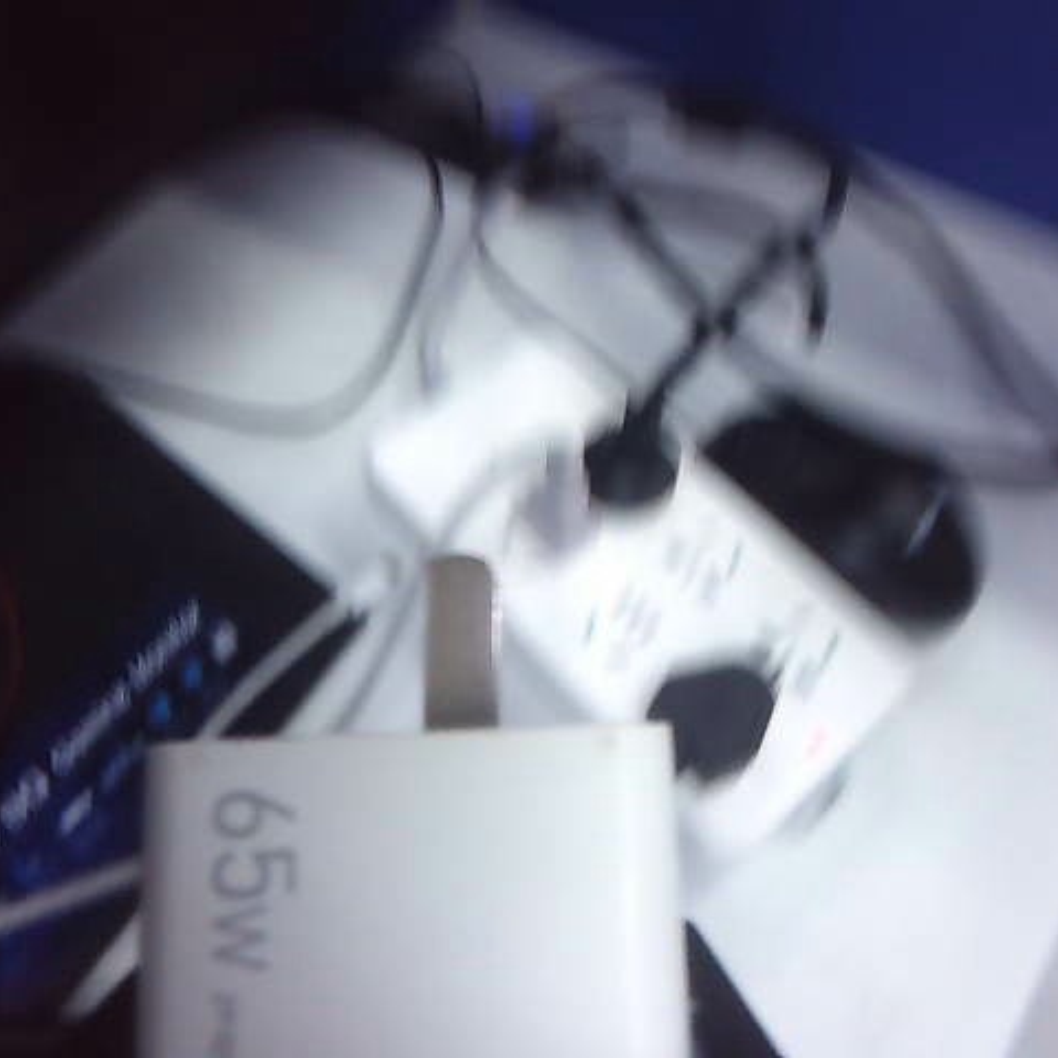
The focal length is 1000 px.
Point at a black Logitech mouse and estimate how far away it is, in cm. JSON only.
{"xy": [876, 508], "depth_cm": 33.2}
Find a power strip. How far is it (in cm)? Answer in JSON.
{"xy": [693, 583], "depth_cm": 32.7}
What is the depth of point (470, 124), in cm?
50.4
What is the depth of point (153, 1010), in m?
0.075
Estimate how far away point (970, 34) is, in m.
0.436
